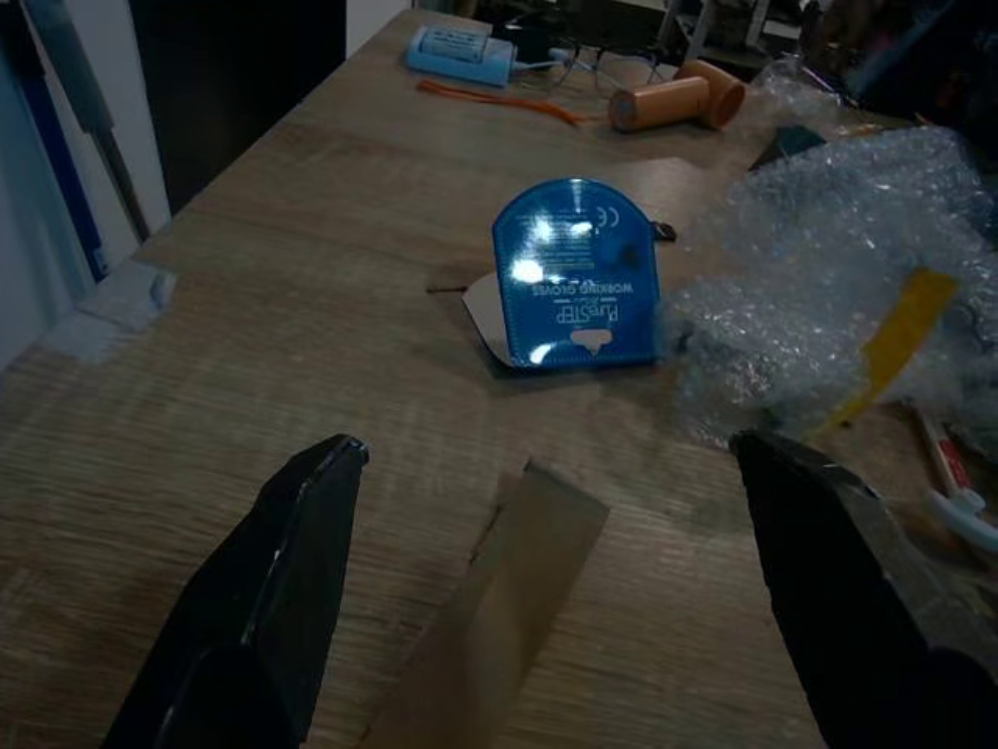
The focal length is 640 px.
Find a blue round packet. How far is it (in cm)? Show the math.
Pixel: (573, 242)
Opposite edges: (567, 180), (586, 365)
Span in the image = sqrt((586 - 567)^2 + (365 - 180)^2) = 186 px
Real span ≈ 7.7 cm
Depth = focal length * real span / span in the image = 640 * 7.7 / 186 = 26.5 cm
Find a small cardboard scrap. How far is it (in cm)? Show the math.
Pixel: (465, 671)
Opposite edges: (446, 605), (533, 656)
Span in the image = sqrt((533 - 446)^2 + (656 - 605)^2) = 101 px
Real span ≈ 2.7 cm
Depth = focal length * real span / span in the image = 640 * 2.7 / 101 = 17.1 cm
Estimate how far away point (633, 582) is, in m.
0.187
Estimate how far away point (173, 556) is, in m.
0.168
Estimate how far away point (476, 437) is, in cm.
21.8
